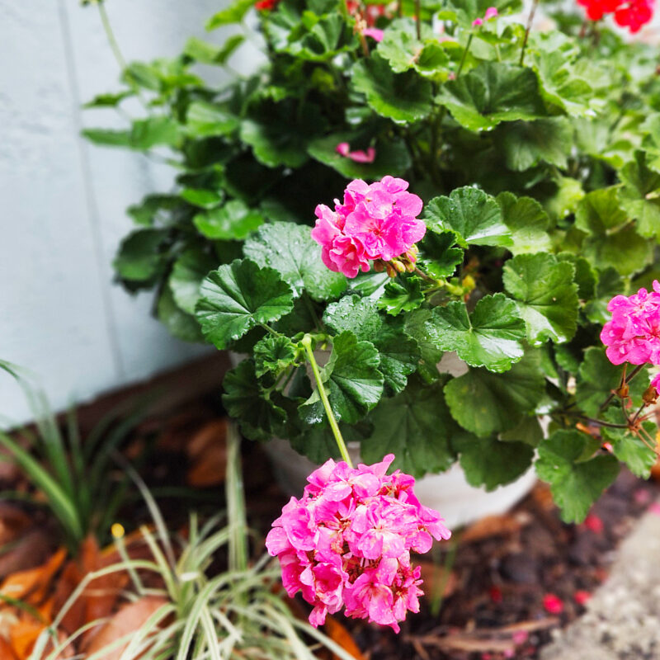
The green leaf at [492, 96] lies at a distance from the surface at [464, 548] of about 45.6 centimetres.
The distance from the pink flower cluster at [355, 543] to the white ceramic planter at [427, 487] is 27.5 centimetres.
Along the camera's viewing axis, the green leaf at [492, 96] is 71.5 centimetres out.
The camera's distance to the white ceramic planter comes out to 80.4 centimetres.
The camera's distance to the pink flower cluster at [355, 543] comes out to 53.9 centimetres.
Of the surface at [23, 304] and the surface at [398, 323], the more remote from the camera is the surface at [23, 304].
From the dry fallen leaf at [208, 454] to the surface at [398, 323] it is 43.8 centimetres.
